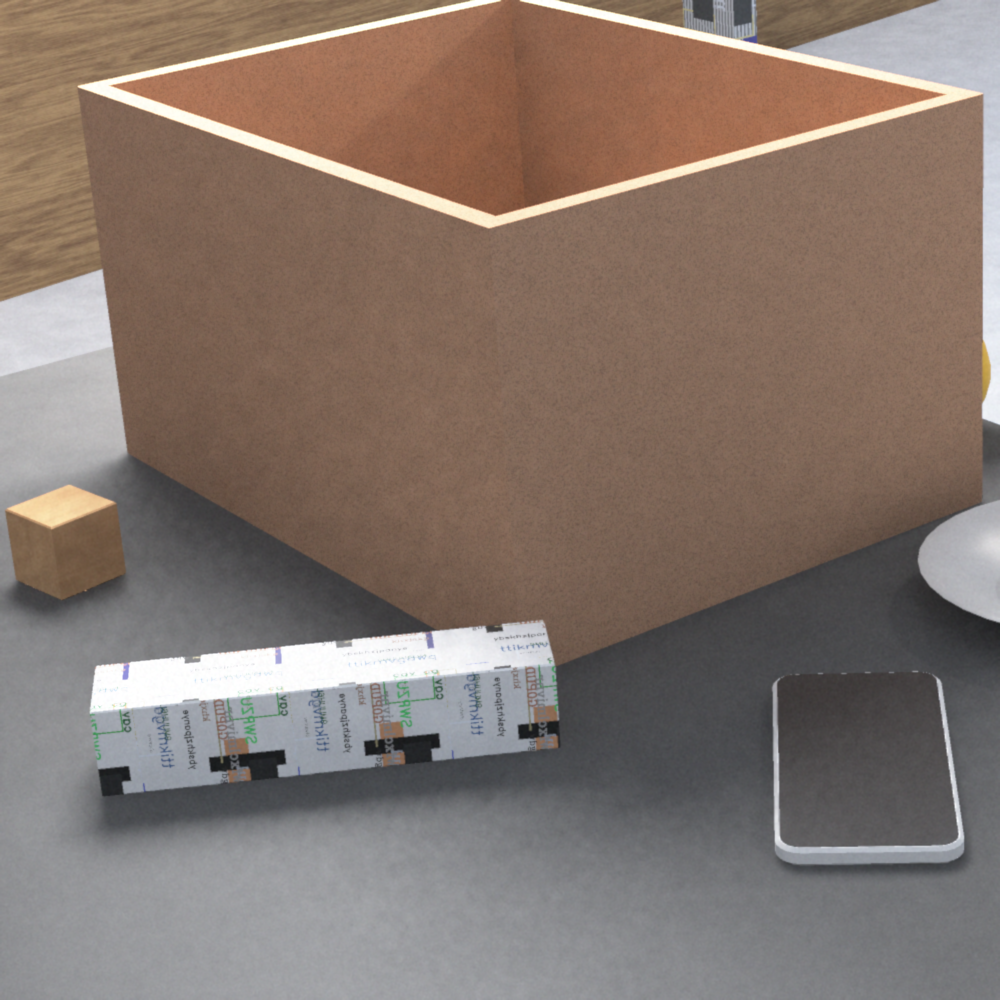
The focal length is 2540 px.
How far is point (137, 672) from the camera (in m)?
1.132
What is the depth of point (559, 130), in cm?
154.8
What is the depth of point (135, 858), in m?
1.065
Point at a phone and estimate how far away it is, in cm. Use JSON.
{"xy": [863, 770], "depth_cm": 107.3}
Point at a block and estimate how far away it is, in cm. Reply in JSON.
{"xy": [65, 541], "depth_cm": 130.3}
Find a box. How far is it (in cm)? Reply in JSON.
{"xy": [324, 707], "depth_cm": 110.8}
